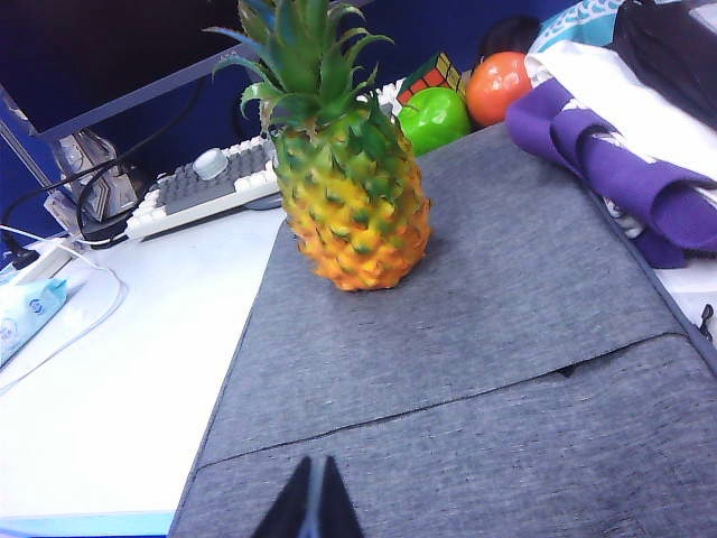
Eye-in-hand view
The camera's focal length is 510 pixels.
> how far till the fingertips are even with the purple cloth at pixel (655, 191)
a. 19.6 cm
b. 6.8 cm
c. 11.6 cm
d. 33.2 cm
a.
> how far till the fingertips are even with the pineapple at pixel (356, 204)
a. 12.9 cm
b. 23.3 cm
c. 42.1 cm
b.
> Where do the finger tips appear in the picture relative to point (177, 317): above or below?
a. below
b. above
a.
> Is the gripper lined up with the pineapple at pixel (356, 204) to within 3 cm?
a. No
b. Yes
a.
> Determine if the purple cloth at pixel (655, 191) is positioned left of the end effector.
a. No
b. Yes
a.
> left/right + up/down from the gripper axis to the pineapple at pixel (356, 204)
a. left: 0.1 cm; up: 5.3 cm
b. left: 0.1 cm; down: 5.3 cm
b.
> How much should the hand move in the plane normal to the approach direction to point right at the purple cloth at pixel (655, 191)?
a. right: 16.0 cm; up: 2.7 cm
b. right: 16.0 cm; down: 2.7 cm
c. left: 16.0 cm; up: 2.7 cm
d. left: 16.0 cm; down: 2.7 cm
b.
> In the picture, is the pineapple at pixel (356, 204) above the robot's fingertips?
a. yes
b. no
a.
